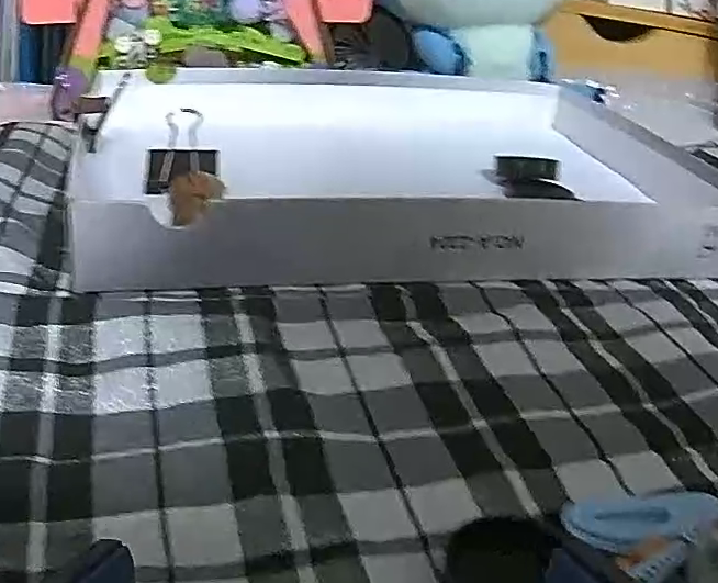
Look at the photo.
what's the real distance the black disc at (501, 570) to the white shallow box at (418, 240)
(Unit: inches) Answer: Approximately 5.7 in.
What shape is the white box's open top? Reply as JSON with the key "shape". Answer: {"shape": "rectangle"}
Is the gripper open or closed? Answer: It looks open
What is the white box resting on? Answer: The white box is resting on a checked cloth.
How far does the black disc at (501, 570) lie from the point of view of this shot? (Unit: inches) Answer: Approximately 7.0 in.
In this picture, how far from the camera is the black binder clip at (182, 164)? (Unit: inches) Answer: Approximately 14.4 in.
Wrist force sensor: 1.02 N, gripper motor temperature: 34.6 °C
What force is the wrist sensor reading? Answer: 1.02 N
